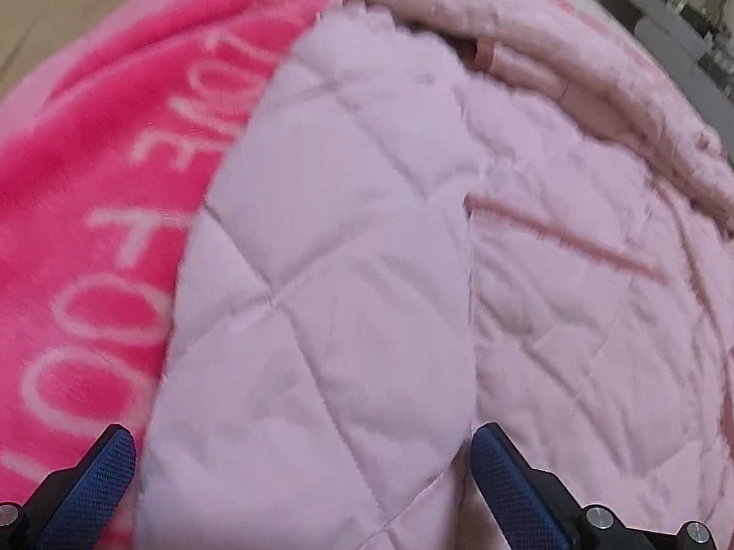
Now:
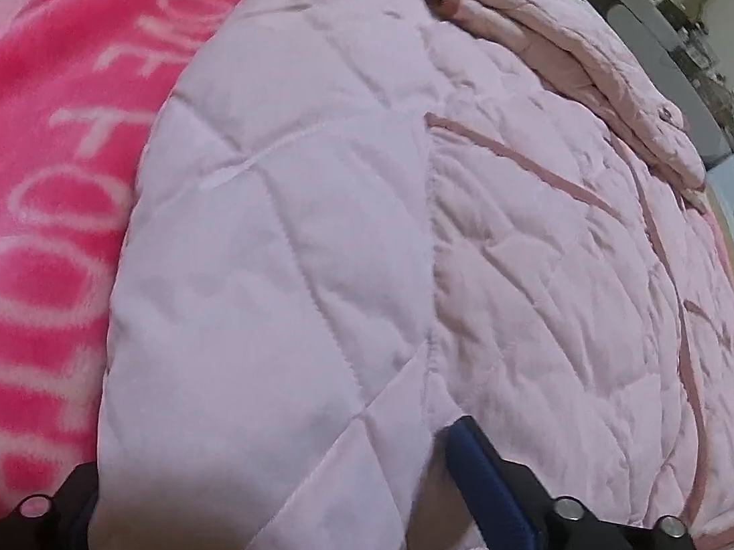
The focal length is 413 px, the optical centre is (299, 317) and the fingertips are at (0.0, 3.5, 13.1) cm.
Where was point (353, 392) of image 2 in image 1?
[371, 515]
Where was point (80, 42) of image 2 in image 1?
[113, 130]
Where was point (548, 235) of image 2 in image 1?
[589, 319]
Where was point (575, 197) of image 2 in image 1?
[616, 268]
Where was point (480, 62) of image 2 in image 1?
[517, 122]
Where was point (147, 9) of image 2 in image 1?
[178, 89]
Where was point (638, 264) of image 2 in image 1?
[680, 326]
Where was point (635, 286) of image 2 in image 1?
[675, 353]
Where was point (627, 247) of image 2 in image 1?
[668, 311]
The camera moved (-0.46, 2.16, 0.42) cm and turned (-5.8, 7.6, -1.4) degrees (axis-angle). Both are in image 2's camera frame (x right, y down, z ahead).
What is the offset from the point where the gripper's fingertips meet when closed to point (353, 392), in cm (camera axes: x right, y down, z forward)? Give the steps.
In image 1: (371, 515)
Lens distortion: too large to triangulate
Depth by eye ≈ 9.4 cm
Right of the camera = (x - centre x) * depth / focal length = (353 - 299) * 9.4 / 413 = 1.2 cm
Down from the camera = (y - centre y) * depth / focal length = (392 - 317) * 9.4 / 413 = 1.7 cm
From the fingertips = (right, down, depth) - fingertips = (1.2, 1.7, 9.4) - (0.0, 3.5, 13.1) = (1.2, -1.8, -3.7) cm
Between the fingers? no
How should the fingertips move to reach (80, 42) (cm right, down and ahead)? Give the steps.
In image 1: (113, 130)
Lens distortion: too large to triangulate
Depth by eye ≈ 13.8 cm
Right of the camera ≈ -10.1 cm
Down from the camera ≈ -12.6 cm
From the fingertips = (right, down, depth) - fingertips = (-10.1, -12.6, 13.8) - (0.0, 3.5, 13.1) = (-10.1, -16.1, 0.7) cm
Between the fingers? no
